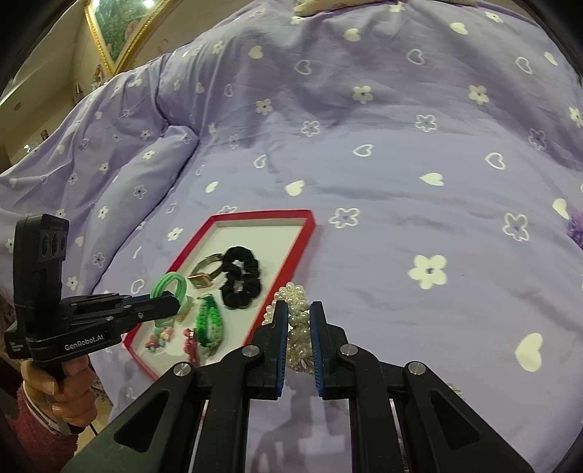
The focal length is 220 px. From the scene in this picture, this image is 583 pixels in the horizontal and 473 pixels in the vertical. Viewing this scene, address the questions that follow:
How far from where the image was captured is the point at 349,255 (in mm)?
262

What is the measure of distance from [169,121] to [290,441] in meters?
1.021

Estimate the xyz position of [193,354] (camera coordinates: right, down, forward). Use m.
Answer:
(-0.121, 0.123, 0.222)

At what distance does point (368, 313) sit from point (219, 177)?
495 millimetres

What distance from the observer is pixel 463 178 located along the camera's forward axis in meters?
0.249

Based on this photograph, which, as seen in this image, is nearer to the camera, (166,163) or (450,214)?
(450,214)

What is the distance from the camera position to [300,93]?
412mm

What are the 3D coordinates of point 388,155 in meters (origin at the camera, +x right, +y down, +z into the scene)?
(0.155, -0.158, 0.331)

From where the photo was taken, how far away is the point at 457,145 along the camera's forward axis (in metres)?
0.280

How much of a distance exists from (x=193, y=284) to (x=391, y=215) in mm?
298

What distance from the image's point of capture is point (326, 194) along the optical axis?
0.361 metres

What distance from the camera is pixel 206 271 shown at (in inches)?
13.19

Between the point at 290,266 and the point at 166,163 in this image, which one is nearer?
the point at 290,266

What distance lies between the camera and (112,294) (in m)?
0.174

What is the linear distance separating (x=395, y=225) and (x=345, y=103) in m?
0.302

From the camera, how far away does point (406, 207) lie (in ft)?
0.876

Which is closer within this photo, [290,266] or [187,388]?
[187,388]
